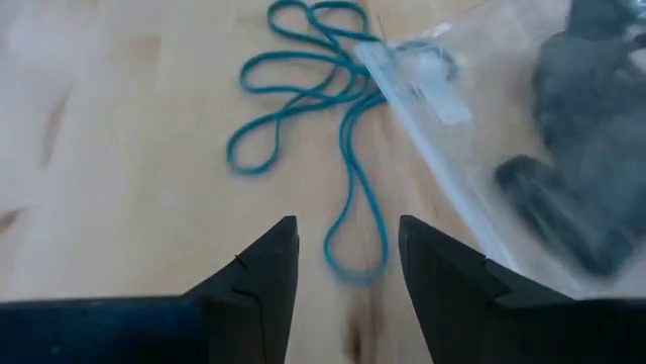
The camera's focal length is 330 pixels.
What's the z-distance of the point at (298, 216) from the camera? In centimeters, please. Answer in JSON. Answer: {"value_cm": 15.0}
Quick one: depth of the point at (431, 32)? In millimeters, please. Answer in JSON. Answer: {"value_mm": 203}
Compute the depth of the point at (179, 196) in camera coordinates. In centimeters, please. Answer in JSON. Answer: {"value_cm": 15.3}
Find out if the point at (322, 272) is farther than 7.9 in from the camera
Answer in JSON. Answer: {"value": false}
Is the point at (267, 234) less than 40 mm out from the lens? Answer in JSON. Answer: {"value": false}
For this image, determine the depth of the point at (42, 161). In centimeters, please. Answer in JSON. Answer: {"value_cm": 16.0}
